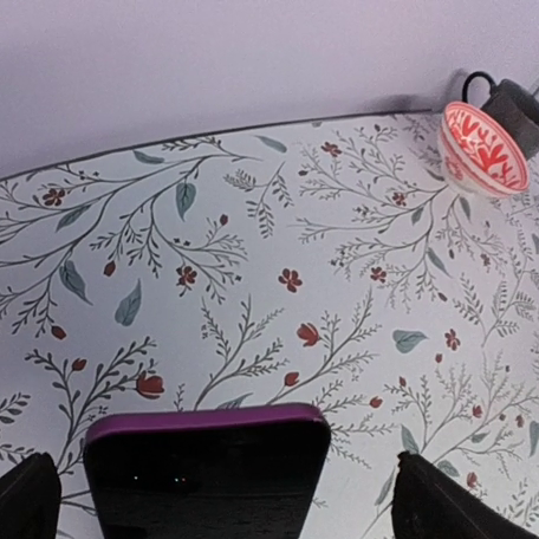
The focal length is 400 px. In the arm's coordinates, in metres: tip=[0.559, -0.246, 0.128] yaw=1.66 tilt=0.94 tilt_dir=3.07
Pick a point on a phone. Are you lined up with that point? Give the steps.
Phone: pixel (196, 489)
Spot straight below the gripper: (215, 480)
Offset right in the picture ≈ -0.004 m
Offset up in the picture ≈ -0.004 m
Picture right, in the arm's axes = (cos(yaw), sin(yaw)) = (cos(1.66), sin(1.66)) = (-0.089, 0.996)
Picture up, in the arm's axes = (-sin(yaw), cos(yaw)) = (-0.996, -0.089)
Move = offset right * picture right + offset up * picture up = -0.004 * (-0.089, 0.996) + (-0.004) * (-0.996, -0.089) = (0.004, -0.004) m
Goal = tip + move = (0.559, -0.246) + (0.004, -0.004) = (0.563, -0.250) m
Distance to move = sqrt(0.004^2 + (-0.004)^2) = 0.006 m
Lined up (within 0.02 m)? 0.006 < 0.02, so yes
